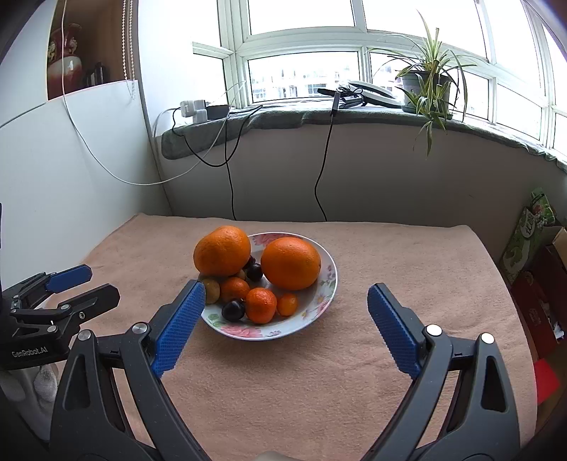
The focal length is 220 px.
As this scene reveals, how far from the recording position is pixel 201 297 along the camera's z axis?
10.3 cm

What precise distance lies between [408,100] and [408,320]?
1.844 ft

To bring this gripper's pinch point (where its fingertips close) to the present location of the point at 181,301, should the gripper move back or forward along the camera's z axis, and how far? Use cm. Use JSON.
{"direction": "back", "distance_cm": 4.3}

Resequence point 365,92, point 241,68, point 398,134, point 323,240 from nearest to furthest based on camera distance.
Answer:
1. point 323,240
2. point 398,134
3. point 365,92
4. point 241,68

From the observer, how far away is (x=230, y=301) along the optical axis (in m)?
0.22

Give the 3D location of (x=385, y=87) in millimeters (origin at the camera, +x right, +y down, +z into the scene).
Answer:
(551, -745, 929)

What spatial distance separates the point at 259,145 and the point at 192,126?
20.3 centimetres

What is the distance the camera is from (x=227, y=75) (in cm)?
100.2

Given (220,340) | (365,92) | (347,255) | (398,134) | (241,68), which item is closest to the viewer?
(220,340)

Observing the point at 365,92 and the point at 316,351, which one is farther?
the point at 365,92

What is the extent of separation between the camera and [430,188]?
0.44 meters

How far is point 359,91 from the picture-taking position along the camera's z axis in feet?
1.69

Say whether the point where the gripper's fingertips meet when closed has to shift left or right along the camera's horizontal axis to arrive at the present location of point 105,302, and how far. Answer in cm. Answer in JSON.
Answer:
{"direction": "left", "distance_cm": 13.1}

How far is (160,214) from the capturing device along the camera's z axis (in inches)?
24.71

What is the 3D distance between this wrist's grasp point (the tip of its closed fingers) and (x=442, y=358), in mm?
96

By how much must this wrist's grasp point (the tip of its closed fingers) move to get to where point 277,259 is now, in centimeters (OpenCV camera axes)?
(-1.0, 0.4, 11.6)

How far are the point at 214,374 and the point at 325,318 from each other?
0.14 m

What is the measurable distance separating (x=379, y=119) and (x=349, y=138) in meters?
0.08

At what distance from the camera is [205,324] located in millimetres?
237

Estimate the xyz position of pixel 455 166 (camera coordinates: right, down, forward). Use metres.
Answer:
(0.412, -0.139, 0.394)

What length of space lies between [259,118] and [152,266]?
38.1cm

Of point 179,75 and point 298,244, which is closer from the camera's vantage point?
point 298,244

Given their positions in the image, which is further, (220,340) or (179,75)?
(179,75)

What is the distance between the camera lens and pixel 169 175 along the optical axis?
597 millimetres

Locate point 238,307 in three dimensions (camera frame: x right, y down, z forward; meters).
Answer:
(-0.050, 0.089, 0.218)

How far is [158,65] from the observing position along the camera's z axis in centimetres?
47.5

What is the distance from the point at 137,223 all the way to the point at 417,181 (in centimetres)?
70.8
